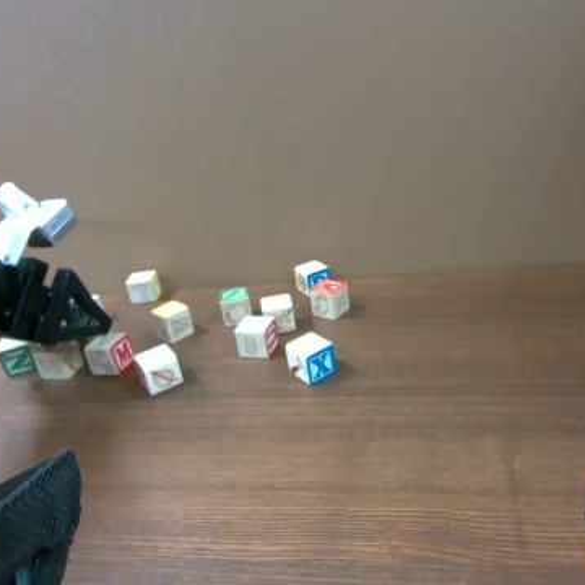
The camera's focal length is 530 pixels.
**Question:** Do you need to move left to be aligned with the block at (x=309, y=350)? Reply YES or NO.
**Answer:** YES

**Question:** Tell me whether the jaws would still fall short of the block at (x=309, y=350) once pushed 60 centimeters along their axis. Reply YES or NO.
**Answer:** NO

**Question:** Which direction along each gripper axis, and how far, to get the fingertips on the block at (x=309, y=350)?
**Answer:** 2.3 centimeters left; 16.0 centimeters down; 31.4 centimeters forward

